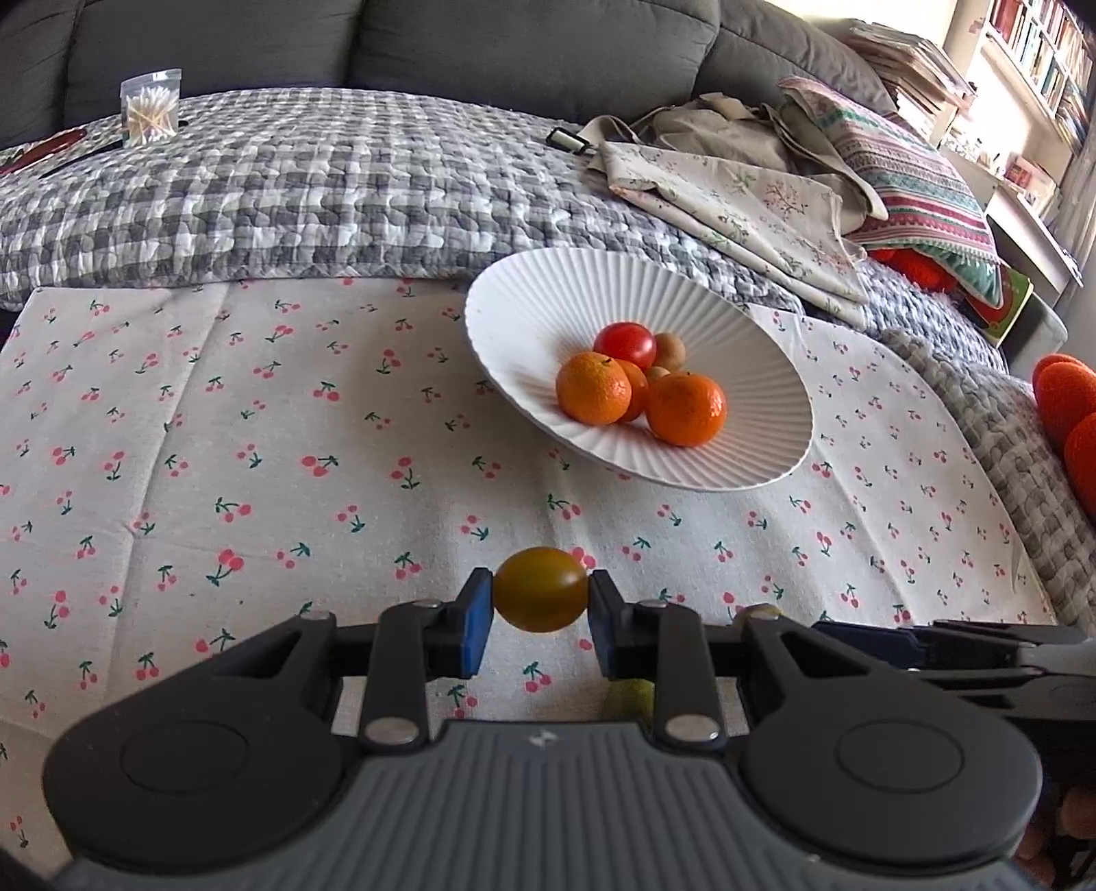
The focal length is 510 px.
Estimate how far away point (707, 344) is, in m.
0.336
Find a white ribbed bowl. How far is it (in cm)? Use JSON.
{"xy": [538, 308], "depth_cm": 31.1}
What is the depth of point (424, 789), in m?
0.050
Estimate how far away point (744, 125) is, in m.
0.610
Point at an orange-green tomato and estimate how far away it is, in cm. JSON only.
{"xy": [538, 589], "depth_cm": 14.1}
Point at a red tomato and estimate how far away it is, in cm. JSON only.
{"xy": [629, 341], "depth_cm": 29.2}
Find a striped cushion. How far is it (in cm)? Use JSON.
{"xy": [938, 218], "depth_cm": 49.4}
